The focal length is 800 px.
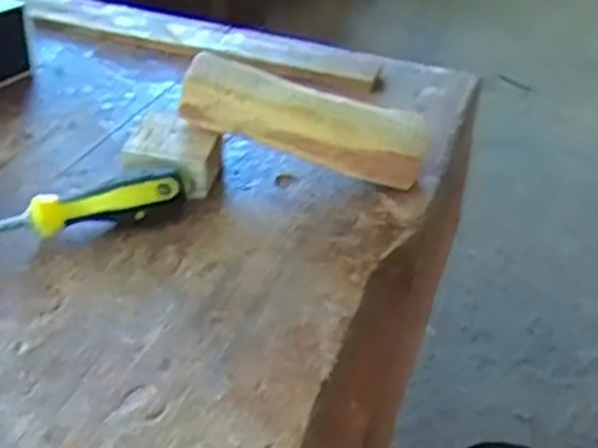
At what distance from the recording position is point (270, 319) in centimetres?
47.9

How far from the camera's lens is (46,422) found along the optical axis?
416mm

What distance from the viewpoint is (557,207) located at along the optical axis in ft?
5.82

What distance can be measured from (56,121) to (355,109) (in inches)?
9.79

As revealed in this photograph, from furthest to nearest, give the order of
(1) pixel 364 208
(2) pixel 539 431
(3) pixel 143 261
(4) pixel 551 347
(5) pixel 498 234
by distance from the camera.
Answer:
1. (5) pixel 498 234
2. (4) pixel 551 347
3. (2) pixel 539 431
4. (1) pixel 364 208
5. (3) pixel 143 261

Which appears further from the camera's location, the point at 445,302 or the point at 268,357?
the point at 445,302

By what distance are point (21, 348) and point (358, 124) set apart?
10.52 inches

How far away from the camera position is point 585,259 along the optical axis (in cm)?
162.0

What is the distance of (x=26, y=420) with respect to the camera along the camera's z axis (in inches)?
16.42

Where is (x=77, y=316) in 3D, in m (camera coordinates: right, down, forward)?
(-0.132, 0.055, 0.478)

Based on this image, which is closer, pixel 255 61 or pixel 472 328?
pixel 255 61

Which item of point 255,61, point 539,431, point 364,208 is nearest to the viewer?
point 364,208

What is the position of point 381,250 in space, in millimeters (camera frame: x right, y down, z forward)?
(55, 18, 533)

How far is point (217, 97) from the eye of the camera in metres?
0.55

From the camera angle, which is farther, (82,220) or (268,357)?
(82,220)

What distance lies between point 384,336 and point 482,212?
3.896 ft

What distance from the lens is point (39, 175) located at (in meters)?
0.59

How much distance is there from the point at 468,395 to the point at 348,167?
32.57 inches

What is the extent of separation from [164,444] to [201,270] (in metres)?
0.13

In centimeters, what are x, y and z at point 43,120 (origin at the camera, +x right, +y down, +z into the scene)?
(-20.6, -8.3, 64.8)

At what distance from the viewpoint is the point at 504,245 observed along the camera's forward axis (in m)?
1.61

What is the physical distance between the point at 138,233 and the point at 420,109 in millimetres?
298

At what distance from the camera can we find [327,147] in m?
0.57
